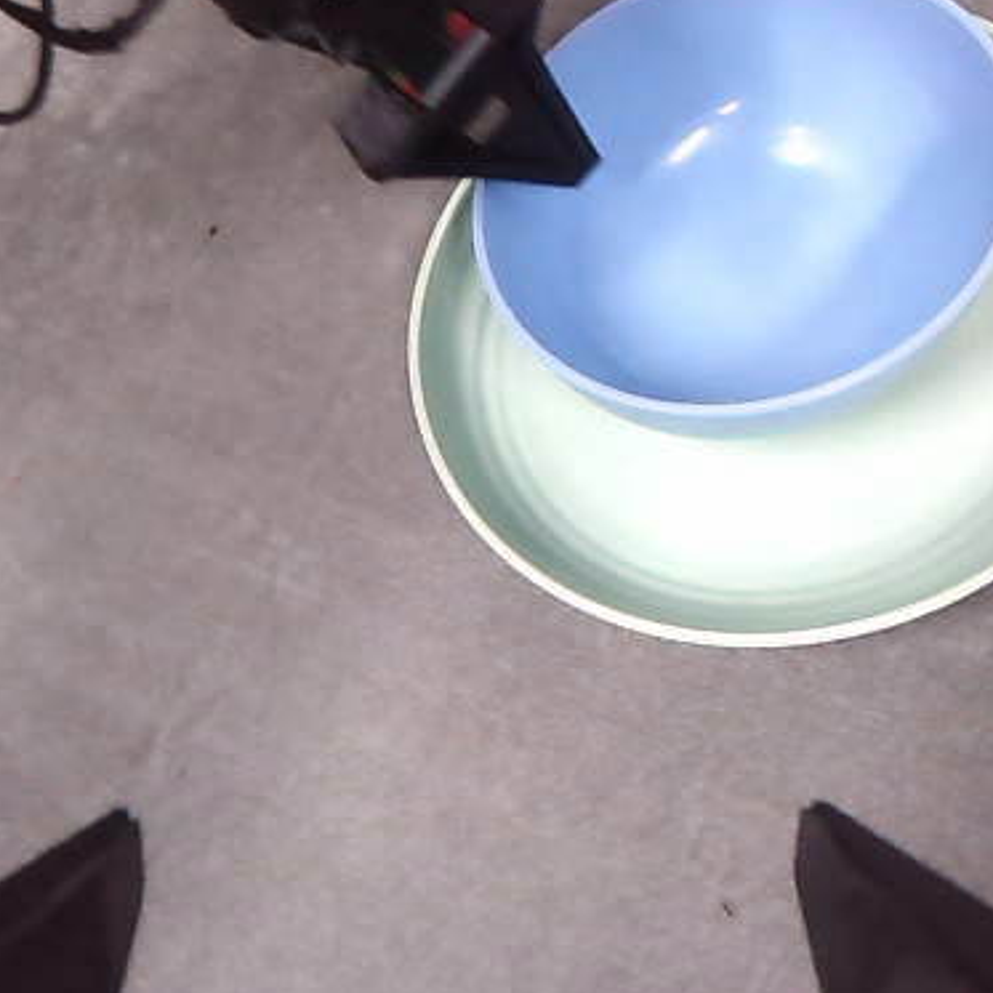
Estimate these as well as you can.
How do I reposition the tool tip sideways and up or down so it's aimed at the bowl at <754, 177> (meters)? Reply in plain English. Needs 0.087 m to the right and 0.048 m up to point at the bowl at <754, 177>.
Along the viewing direction, how far away is the bowl at <754, 177> (meters)? Reply in plain English. About 0.366 m from the camera.
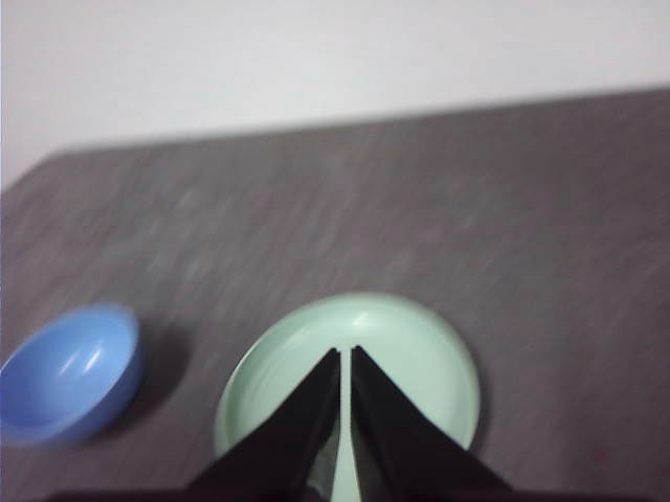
How do I reposition the tool tip sideways and up or down so it's aimed at the bowl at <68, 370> (meters)? Reply in plain English. Needs 0.271 m to the left and 0.209 m down to point at the bowl.
Along the viewing direction, how far away is the bowl (meters)? Reply in plain English. About 0.468 m from the camera.
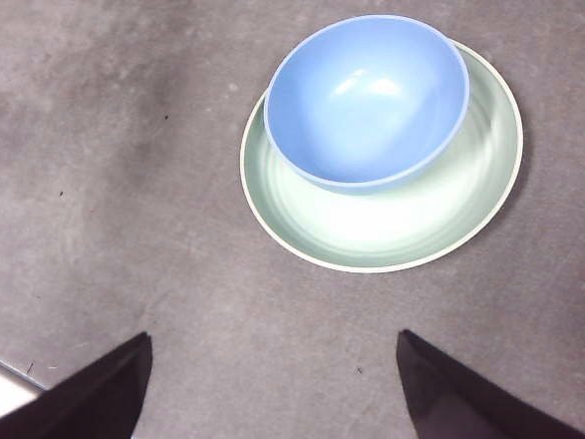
How do I reposition the tool tip sideways and up or down so it's aimed at the bowl at <366, 99> (meters)? Reply in plain English. Needs 0.076 m to the right and 0.044 m up to point at the bowl at <366, 99>.
Along the viewing direction, how far away is the bowl at <366, 99> (meters)? Reply in plain English. About 0.374 m from the camera.
